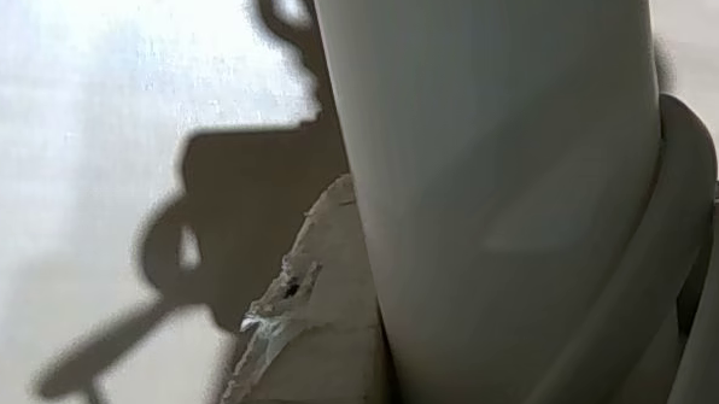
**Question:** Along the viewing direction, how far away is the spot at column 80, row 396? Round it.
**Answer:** The range from the camera to the spot at column 80, row 396 is 21 centimetres.

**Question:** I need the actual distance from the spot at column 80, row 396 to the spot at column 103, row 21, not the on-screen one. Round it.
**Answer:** A straight line from the spot at column 80, row 396 to the spot at column 103, row 21 would be 10 centimetres long.

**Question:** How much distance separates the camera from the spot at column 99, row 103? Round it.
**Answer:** The range from the camera to the spot at column 99, row 103 is 18 centimetres.

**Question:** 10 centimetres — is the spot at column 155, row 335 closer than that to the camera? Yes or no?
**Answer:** no

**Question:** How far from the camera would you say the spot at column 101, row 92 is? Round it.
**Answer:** The spot at column 101, row 92 has a depth from the camera of 18 centimetres.

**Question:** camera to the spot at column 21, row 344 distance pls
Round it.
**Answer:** The spot at column 21, row 344 lies at roughly 20 centimetres from the camera.

